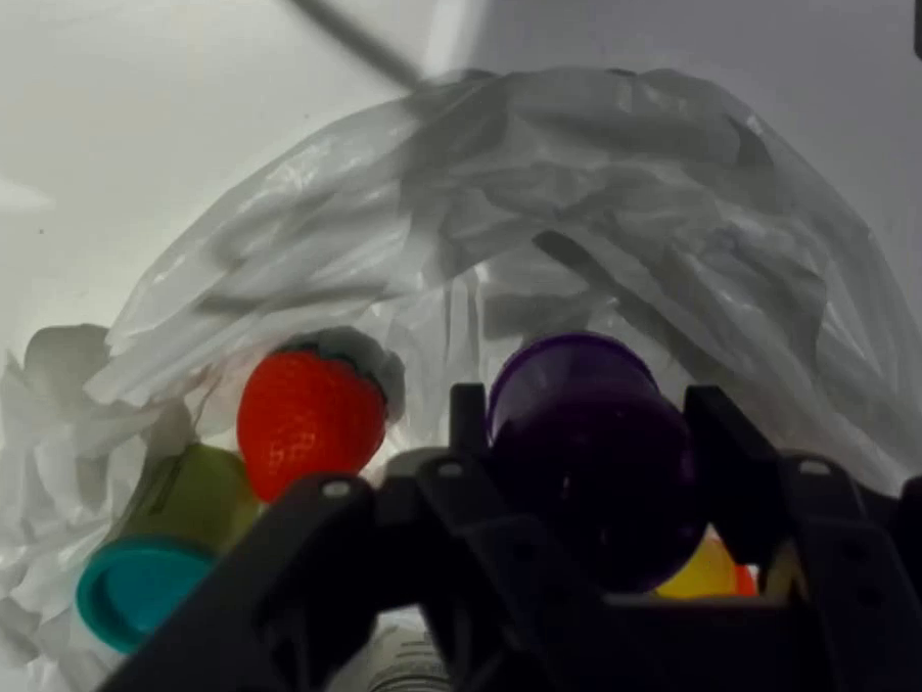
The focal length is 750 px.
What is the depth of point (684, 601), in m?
0.097
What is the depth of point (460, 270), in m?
0.183
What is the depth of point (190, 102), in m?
0.209
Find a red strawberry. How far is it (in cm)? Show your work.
Position in the image: (310, 422)
Endpoints: (238, 438), (380, 391)
Size in pixels = √((380 - 238)² + (438 - 391)²) = 150 px
Real size ≈ 4.4 cm
Distance = focal length × real size / size in pixels = 750 × 4.4 / 150 = 22.0 cm
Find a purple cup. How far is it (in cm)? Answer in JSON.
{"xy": [592, 448], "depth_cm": 14.5}
